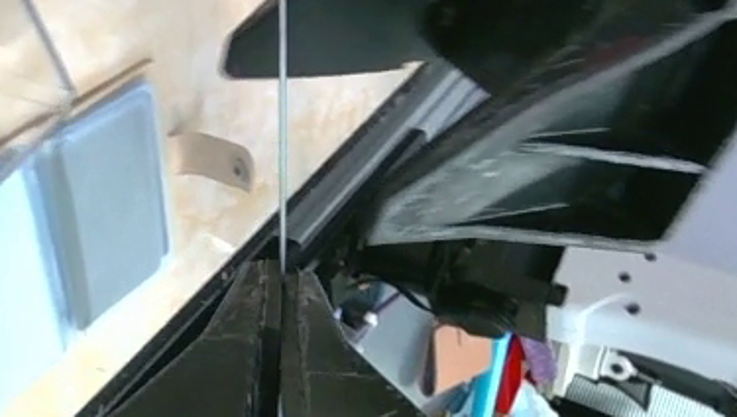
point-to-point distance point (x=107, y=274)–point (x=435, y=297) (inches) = 10.2
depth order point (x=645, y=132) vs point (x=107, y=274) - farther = point (x=107, y=274)
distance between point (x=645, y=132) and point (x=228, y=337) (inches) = 5.2
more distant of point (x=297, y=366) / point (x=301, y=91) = point (x=301, y=91)
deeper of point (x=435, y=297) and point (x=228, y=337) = point (x=435, y=297)
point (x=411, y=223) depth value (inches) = 7.1
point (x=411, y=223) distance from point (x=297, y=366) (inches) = 3.3
